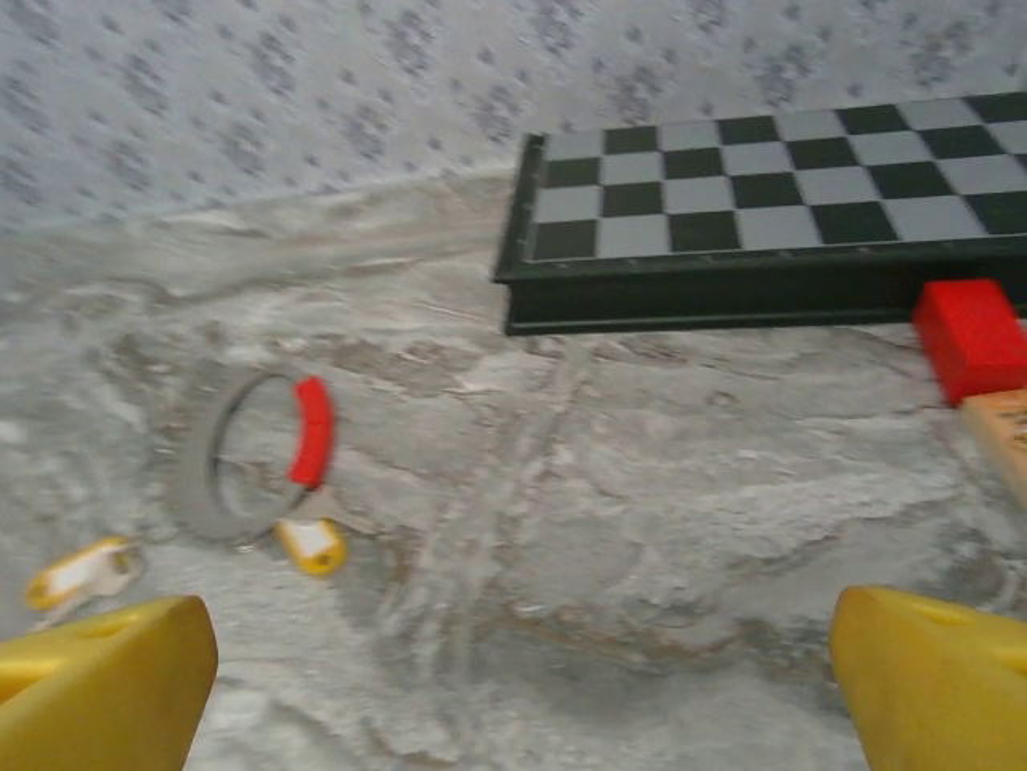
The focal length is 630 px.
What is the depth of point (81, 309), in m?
0.480
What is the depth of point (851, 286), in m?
0.333
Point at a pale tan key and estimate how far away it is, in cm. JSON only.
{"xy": [81, 572], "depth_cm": 30.8}
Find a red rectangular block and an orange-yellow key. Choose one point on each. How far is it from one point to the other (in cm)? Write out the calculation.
Red rectangular block: pixel (971, 336), depth ≈ 29.0 cm
Orange-yellow key: pixel (316, 548), depth ≈ 29.5 cm
Offset across the image ≈ 32.3 cm
Depth offset = 29.5 - 29.0 = 0.5 cm
Distance = √(offset across the image² + depth offset²) = √(32.3² + 0.5²) = 32.3 cm
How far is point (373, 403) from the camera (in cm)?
36.0
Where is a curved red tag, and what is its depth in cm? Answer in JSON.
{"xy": [313, 431], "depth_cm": 34.1}
